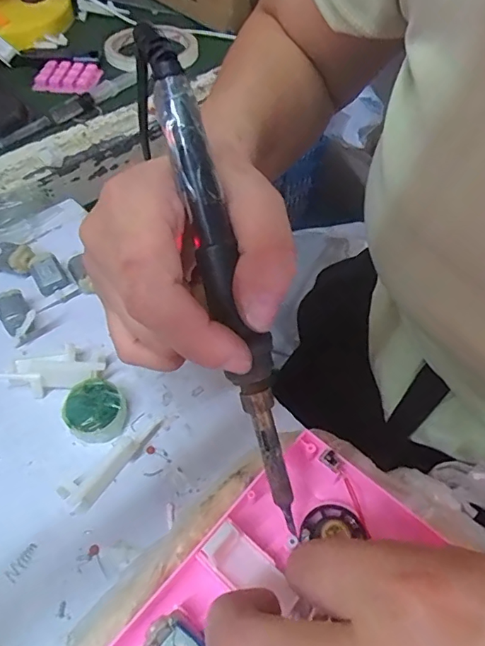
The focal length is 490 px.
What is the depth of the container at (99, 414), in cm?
27.5
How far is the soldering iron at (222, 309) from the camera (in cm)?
18.3
